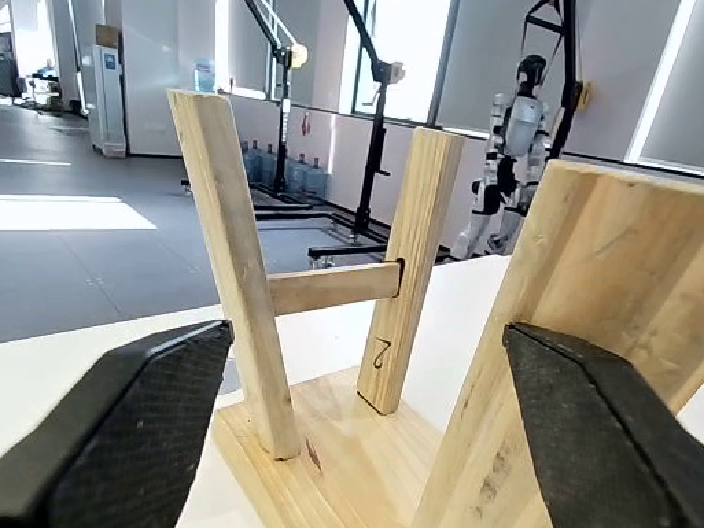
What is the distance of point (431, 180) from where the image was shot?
23.8 centimetres

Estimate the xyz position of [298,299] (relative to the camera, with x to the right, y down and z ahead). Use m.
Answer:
(-0.029, 0.020, 0.229)

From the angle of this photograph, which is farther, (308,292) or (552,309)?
(308,292)

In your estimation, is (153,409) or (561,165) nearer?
(153,409)

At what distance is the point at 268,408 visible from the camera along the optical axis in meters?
0.237

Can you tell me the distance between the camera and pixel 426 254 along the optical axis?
0.841ft

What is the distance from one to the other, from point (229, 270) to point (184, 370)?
0.120 meters

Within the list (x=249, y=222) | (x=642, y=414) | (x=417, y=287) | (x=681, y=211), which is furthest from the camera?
(x=417, y=287)

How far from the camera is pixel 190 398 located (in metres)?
0.080

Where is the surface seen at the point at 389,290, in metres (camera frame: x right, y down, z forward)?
(0.024, 0.017, 0.264)

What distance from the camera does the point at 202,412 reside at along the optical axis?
0.280 feet

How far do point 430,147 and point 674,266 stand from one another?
16.8 cm

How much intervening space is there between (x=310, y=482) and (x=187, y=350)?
197 mm

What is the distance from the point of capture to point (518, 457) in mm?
102

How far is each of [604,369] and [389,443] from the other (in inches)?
9.54

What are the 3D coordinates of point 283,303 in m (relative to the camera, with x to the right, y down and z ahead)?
(-0.036, 0.021, 0.221)

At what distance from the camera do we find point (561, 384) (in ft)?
0.227

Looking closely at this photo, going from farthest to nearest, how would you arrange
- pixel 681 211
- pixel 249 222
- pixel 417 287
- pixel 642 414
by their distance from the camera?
pixel 417 287
pixel 249 222
pixel 681 211
pixel 642 414

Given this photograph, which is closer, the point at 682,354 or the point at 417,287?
the point at 682,354

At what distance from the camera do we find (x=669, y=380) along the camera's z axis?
0.079 m

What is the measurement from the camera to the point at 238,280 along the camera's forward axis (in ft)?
0.639
